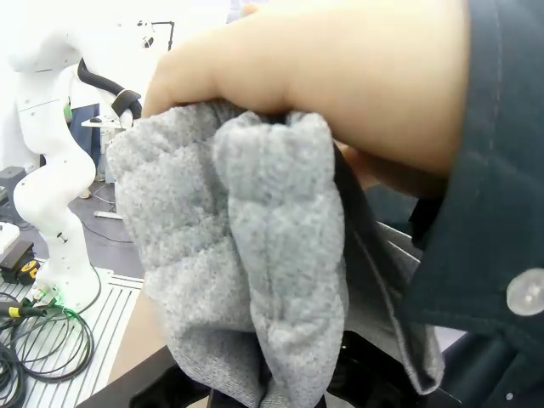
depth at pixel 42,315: 22.2 inches.
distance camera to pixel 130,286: 32.7 inches.
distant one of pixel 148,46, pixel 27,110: Pixel 148,46.
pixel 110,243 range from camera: 84.7 inches.
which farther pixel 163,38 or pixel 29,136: Pixel 163,38.
